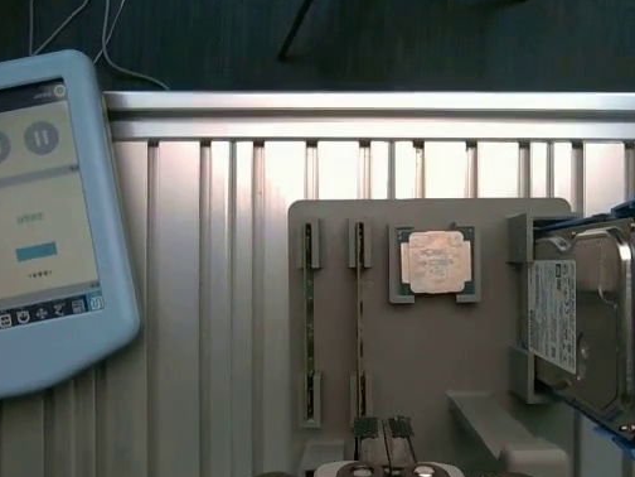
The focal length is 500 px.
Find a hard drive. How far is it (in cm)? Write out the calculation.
Location: (604, 353)
Edge pixels: (602, 220), (606, 428)
Size in pixels = sqrt((606 - 602)^2 + (428 - 220)^2) = 208 px
Actual size ≈ 10.2 cm
Depth = focal length * actual size / size in pixels = 500 * 10.2 / 208 = 24.5 cm
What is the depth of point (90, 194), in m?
0.338
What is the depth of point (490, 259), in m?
0.364
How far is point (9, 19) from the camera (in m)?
1.219
